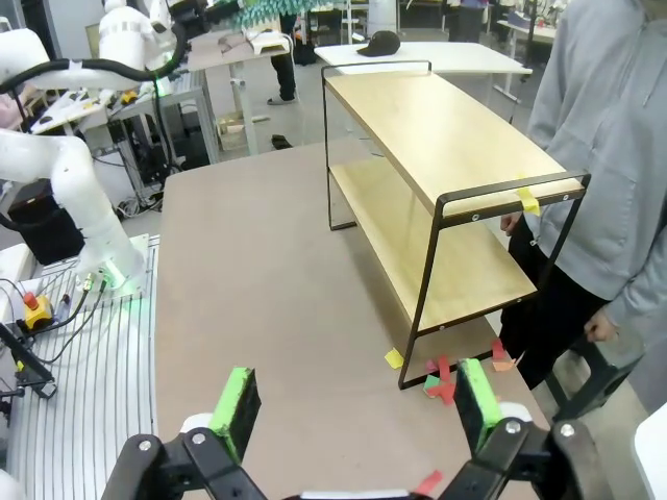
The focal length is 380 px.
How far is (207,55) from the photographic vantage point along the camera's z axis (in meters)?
1.993

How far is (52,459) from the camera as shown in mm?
565

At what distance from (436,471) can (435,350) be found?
8.20 inches

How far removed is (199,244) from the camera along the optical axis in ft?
2.677

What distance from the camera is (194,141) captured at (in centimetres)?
260.6

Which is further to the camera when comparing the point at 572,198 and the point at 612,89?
the point at 612,89

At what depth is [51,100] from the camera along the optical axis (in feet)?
10.042

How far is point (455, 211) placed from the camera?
1.085 ft

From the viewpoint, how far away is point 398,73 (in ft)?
1.979

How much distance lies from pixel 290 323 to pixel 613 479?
4.724 feet

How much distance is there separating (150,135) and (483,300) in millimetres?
2842

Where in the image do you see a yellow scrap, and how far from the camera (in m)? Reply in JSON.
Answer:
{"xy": [527, 200], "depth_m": 0.346}

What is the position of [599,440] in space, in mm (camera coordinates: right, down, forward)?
(1078, 733, 1108)

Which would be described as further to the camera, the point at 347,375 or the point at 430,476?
the point at 347,375

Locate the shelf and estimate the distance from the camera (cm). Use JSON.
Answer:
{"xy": [438, 177], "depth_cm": 36.9}

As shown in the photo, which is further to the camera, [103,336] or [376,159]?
[103,336]

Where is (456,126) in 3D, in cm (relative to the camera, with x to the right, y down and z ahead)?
(16.4, -17.3, 45.3)

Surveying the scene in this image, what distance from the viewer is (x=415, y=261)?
53.2cm

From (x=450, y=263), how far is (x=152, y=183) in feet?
7.617
